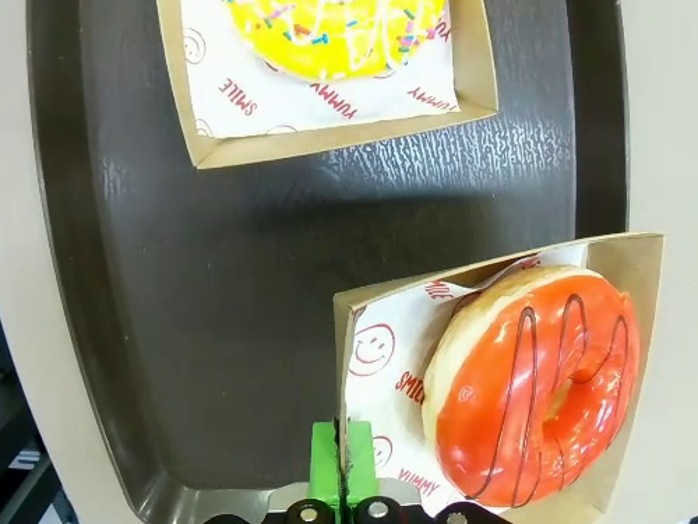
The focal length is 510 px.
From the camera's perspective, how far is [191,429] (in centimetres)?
27.7

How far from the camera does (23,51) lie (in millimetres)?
220

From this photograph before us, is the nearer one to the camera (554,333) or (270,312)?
(554,333)

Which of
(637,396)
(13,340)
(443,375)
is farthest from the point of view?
(13,340)

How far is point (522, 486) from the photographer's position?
0.521ft

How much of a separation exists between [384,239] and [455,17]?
0.369 ft

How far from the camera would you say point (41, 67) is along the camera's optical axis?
201mm

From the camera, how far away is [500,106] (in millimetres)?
235

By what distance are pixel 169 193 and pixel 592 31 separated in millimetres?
228

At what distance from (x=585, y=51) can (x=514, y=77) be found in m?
0.042

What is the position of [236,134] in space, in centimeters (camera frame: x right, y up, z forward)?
(-5.1, 5.9, 22.3)

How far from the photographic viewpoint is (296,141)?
0.710 ft

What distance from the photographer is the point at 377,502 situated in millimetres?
98

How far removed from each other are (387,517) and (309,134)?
0.169 meters

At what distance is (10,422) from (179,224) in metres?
0.975

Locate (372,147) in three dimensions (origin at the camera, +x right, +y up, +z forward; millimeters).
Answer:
(11, 55, 239)

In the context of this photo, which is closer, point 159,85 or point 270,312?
point 159,85

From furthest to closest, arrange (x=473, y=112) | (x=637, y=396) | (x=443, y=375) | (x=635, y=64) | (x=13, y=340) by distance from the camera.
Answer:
(x=13, y=340) > (x=635, y=64) > (x=473, y=112) > (x=637, y=396) > (x=443, y=375)

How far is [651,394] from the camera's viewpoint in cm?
29.1

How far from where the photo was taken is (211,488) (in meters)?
0.289

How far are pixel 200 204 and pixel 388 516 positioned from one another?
190 millimetres

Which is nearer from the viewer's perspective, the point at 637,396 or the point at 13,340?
the point at 637,396

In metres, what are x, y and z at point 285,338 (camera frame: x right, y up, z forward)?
(-0.034, -0.040, 0.263)
